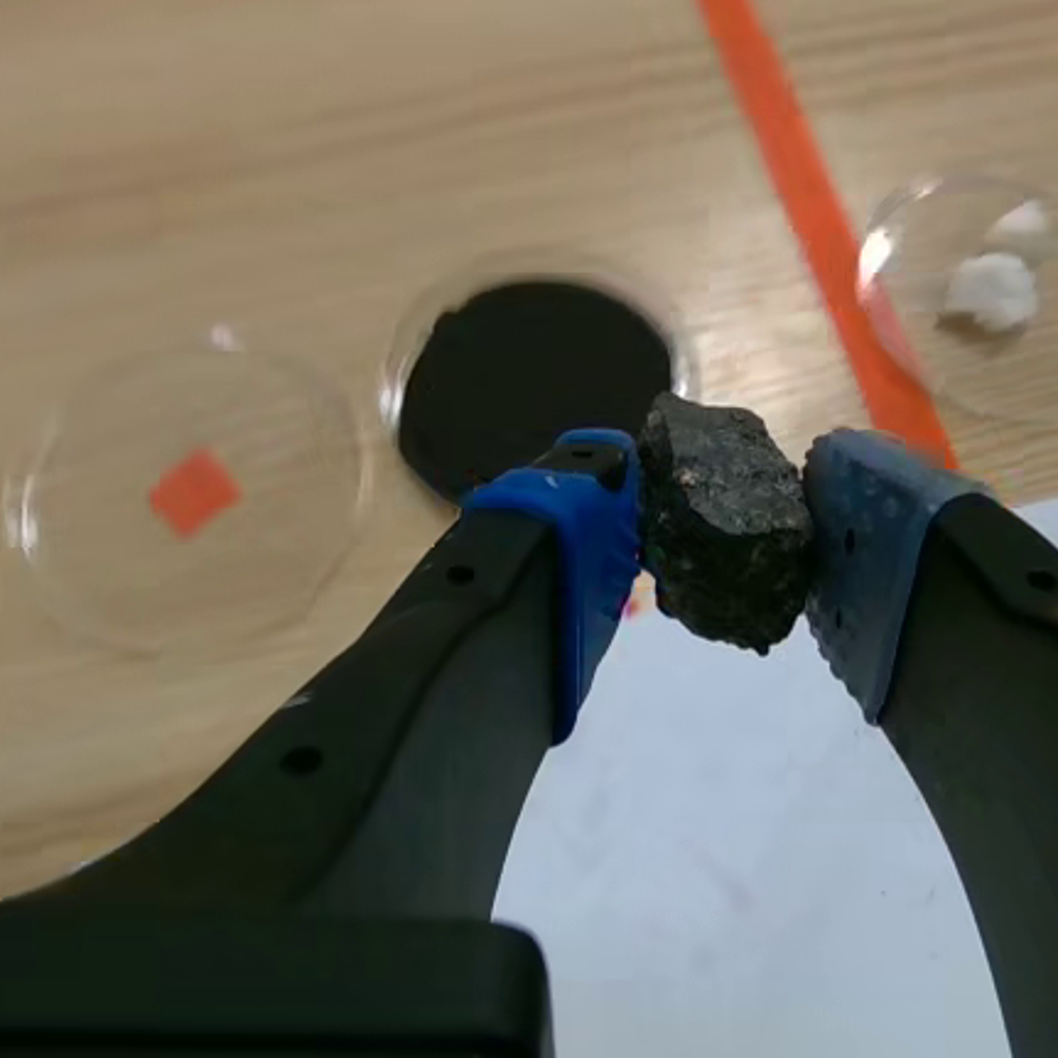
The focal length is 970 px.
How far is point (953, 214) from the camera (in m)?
0.31
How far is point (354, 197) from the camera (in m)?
0.30
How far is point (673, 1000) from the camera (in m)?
0.22
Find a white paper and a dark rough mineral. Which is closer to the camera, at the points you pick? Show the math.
White paper: pixel (828, 860), depth ≈ 23.4 cm
Dark rough mineral: pixel (725, 519), depth ≈ 14.1 cm
Compare the depths: 14.1 < 23.4
Closer to the camera: dark rough mineral
